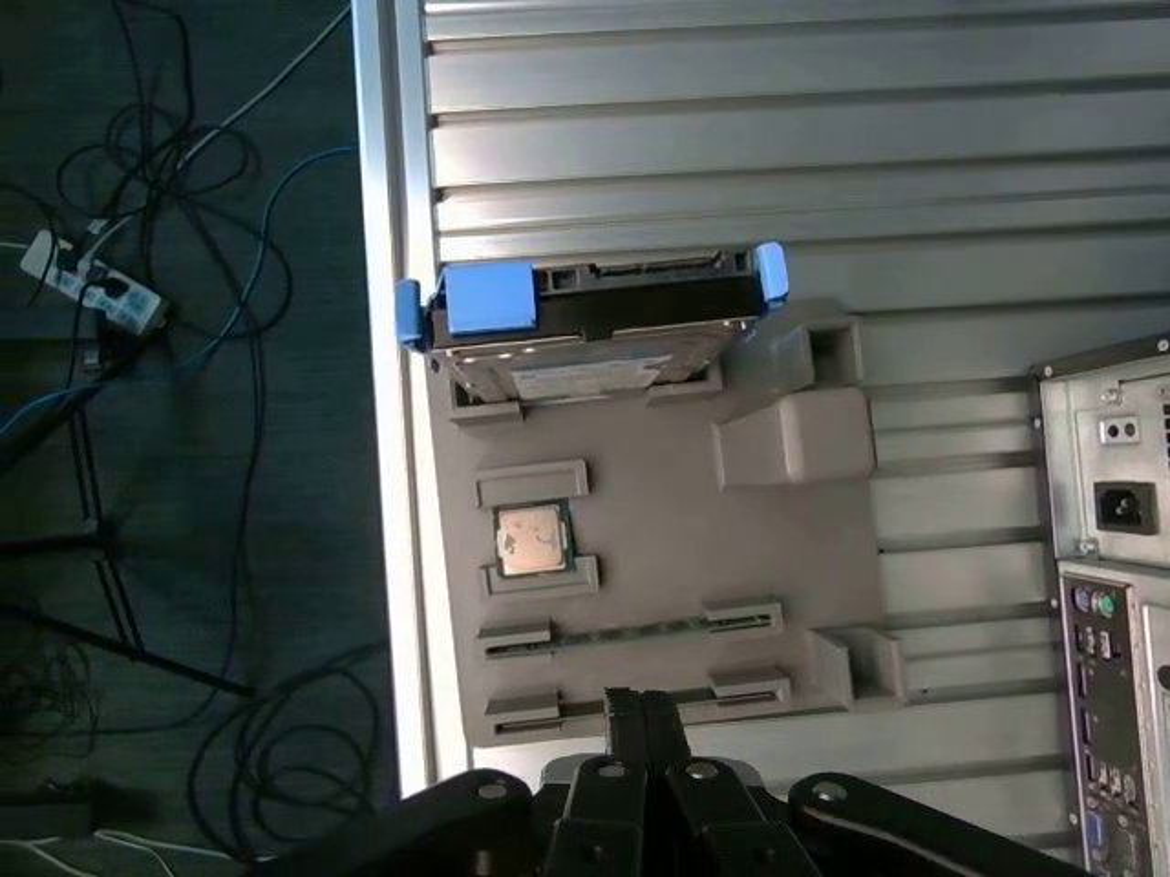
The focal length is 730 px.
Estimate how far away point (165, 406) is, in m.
1.176
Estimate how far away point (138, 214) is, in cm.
118.0
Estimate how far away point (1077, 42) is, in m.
0.387
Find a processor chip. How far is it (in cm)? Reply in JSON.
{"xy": [534, 530], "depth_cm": 35.4}
